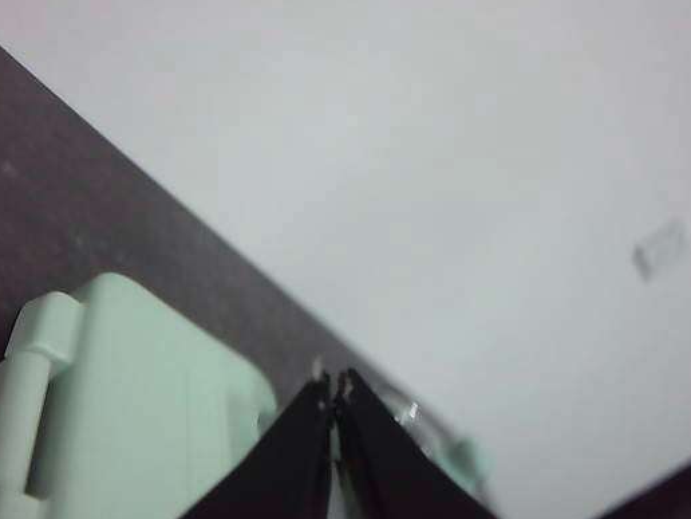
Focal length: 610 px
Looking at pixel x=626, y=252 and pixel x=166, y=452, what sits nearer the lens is pixel x=166, y=452.
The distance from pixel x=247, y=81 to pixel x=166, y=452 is 0.499 m.
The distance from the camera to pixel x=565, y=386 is 1.204 m.
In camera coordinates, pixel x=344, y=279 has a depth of 0.921 m.
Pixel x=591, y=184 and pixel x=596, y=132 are 0.087 m apart.
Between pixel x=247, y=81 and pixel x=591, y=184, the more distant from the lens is pixel x=591, y=184.
